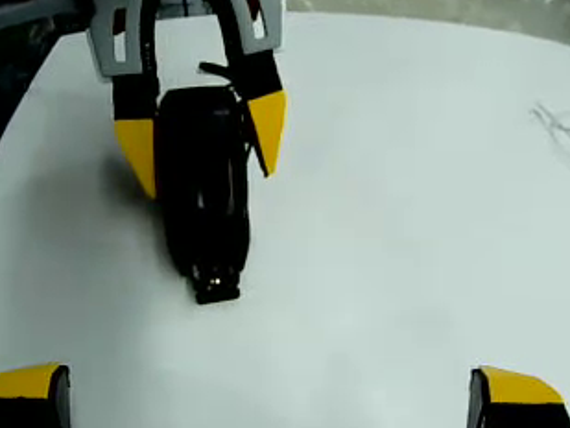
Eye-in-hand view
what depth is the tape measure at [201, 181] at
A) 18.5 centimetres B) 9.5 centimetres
A) 18.5 centimetres
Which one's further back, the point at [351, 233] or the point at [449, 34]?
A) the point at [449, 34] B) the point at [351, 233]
A) the point at [449, 34]
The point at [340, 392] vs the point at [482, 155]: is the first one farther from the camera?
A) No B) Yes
A) No
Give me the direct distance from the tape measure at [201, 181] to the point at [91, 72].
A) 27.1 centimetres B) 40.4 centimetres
A) 27.1 centimetres
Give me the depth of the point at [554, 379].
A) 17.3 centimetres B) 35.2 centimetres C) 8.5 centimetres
A) 17.3 centimetres
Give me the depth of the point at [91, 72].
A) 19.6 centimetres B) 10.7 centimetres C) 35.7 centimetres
C) 35.7 centimetres
